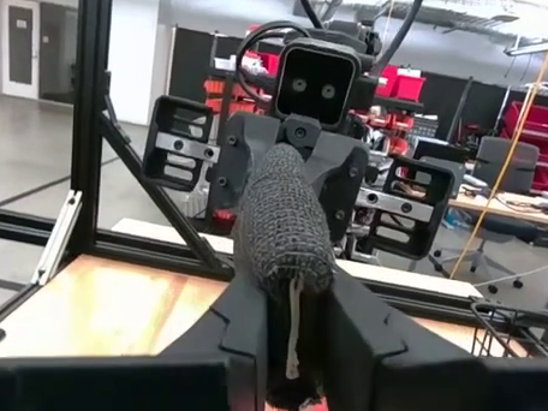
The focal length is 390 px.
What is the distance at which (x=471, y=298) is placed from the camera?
0.703m

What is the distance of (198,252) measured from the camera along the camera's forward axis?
632mm

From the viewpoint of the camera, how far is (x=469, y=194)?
2342 millimetres

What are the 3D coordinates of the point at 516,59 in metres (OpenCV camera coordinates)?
(2.765, -1.676, 4.624)

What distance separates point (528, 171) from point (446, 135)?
1659mm

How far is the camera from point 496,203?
2328mm

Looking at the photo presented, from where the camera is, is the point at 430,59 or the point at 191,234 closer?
the point at 191,234

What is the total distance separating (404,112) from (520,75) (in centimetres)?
333.4

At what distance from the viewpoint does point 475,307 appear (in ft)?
2.153

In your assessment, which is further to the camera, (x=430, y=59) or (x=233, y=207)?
(x=430, y=59)

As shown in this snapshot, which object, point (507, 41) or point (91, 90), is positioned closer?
point (91, 90)

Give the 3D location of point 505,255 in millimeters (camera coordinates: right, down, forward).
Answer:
(2063, 448, 3593)

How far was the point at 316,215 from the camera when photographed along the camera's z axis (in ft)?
0.359

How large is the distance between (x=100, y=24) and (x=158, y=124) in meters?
0.397

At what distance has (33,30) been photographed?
4.447 metres

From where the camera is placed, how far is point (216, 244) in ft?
2.469

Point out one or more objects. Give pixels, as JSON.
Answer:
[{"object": "loose thread", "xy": [291, 334]}]

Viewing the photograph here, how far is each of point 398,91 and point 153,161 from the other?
2184 millimetres
